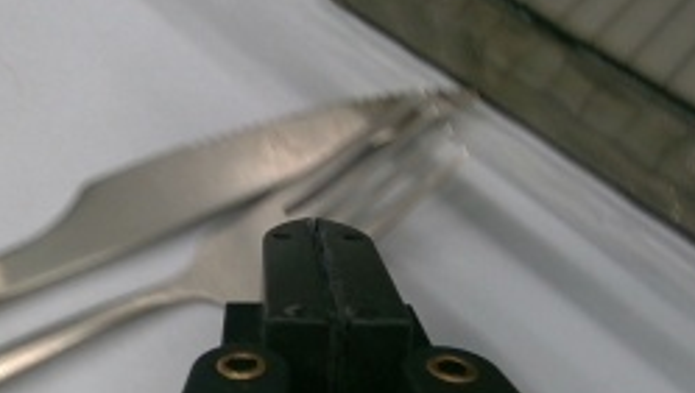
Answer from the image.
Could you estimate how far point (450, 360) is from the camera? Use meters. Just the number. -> 0.072
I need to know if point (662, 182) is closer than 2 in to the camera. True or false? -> false
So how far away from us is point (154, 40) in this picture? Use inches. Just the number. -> 6.4
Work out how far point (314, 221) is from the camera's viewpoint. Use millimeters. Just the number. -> 106
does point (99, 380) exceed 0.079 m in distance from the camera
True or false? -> true
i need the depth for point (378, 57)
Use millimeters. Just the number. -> 163
